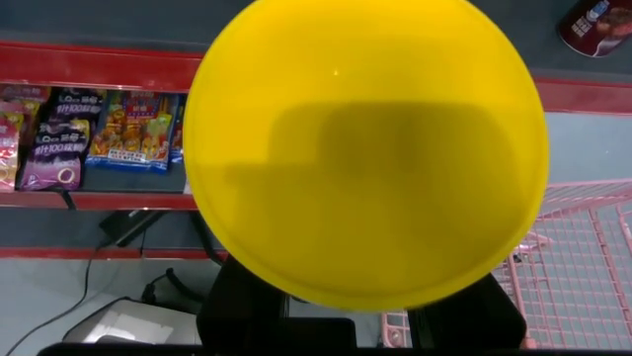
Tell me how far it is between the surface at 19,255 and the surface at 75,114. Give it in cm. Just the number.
62.7

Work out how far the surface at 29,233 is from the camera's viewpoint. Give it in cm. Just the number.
102.0

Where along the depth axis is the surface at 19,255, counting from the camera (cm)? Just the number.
102.3

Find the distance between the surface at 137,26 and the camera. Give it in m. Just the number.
0.321

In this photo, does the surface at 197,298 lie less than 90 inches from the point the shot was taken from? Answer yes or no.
Yes.

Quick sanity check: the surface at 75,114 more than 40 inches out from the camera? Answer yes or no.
No.

